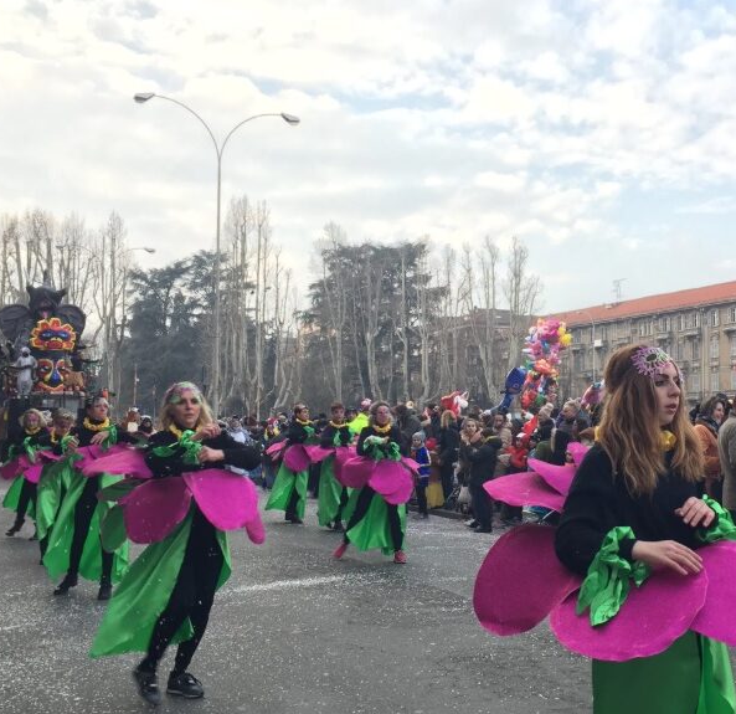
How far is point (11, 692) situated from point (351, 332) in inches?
1896

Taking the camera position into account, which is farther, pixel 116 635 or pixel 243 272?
pixel 243 272

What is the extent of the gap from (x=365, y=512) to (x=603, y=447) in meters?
7.88

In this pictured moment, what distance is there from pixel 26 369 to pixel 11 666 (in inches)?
871

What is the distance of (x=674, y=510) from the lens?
9.20 ft

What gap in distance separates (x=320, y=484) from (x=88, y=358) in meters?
19.5

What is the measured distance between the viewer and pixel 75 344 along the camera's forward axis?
2826 cm

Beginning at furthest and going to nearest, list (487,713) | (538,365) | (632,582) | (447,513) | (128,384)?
(128,384) > (538,365) > (447,513) > (487,713) > (632,582)

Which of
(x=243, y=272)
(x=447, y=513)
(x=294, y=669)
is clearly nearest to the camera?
(x=294, y=669)

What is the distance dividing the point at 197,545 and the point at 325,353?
164ft

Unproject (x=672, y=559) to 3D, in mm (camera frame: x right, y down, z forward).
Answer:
(847, 564, 2550)

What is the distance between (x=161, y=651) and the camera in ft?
17.3

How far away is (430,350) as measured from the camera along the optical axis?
2123 inches

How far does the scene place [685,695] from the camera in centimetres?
266

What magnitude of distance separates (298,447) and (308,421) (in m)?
0.44

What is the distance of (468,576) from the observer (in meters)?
9.26

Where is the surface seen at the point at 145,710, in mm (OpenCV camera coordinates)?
(-1221, 1945, 5085)

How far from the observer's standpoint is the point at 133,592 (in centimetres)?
537

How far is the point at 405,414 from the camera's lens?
16.2 metres

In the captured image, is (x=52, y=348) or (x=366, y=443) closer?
(x=366, y=443)

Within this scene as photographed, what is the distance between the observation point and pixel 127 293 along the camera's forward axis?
57889 mm

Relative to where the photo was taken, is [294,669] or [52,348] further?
[52,348]

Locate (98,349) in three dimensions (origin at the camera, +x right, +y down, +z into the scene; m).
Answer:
(-18.02, -0.48, 62.87)
